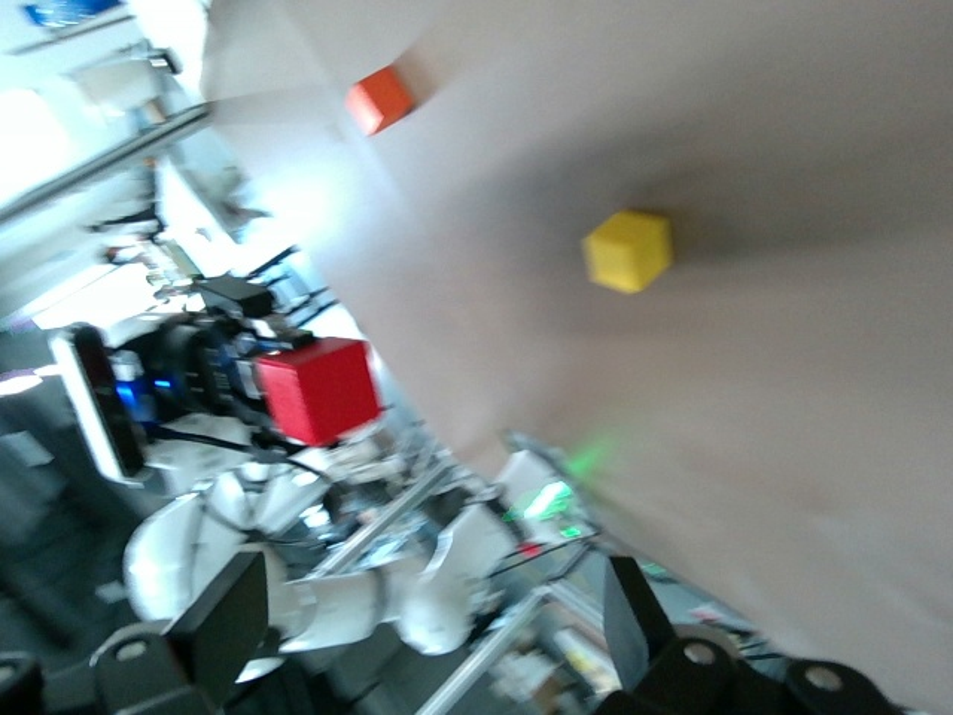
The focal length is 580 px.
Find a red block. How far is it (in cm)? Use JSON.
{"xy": [378, 100], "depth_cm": 67.5}
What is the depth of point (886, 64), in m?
0.30
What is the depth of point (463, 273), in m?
0.87
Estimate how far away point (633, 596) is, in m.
0.12
